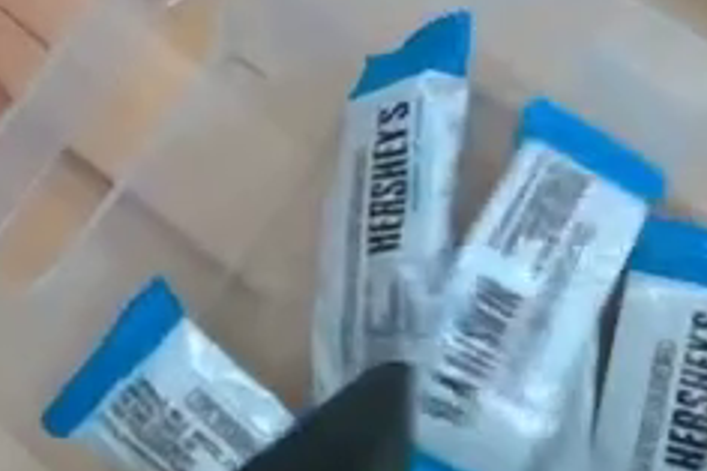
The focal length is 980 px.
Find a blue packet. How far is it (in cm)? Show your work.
Location: (543, 256)
Edge pixels: (442, 300), (582, 355)
Apparent span = sqrt((582 - 442)^2 + (355 - 300)^2) = 150 px
Actual span ≈ 2.7 cm
Distance = focal length * actual span / apparent span = 980 * 2.7 / 150 = 17.6 cm
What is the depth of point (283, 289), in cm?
21.0
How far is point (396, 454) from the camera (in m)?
0.086
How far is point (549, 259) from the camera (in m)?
0.183
